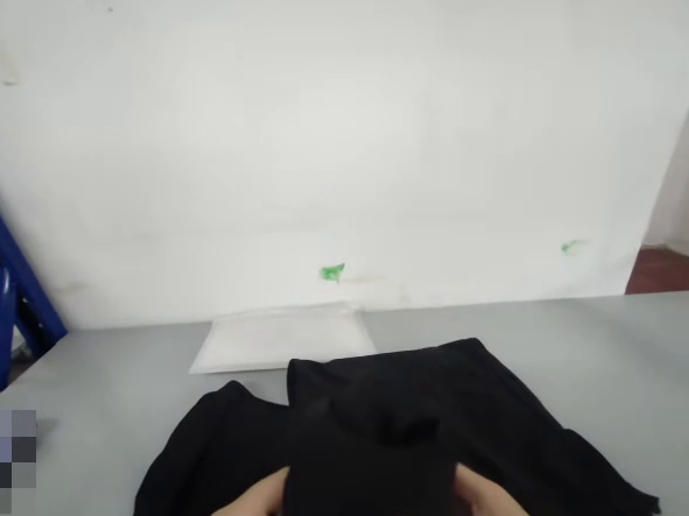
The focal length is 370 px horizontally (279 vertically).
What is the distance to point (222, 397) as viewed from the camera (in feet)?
1.147

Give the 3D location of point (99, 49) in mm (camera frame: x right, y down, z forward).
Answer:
(-255, -289, 356)

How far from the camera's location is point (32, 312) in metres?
0.517

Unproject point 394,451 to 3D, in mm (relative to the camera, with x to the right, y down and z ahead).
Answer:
(23, 120, 182)

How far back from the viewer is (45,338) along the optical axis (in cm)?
53.3

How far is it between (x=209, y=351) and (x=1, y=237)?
0.341 metres

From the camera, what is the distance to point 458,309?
1.921ft

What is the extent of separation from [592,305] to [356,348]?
363mm

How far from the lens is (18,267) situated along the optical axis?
47.8cm

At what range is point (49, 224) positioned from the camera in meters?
0.450

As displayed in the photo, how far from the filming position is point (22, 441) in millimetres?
346

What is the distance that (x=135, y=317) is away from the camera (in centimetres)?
53.1

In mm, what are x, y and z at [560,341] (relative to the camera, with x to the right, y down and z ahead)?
(276, 142, 511)

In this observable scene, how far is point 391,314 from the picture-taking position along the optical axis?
55.9cm
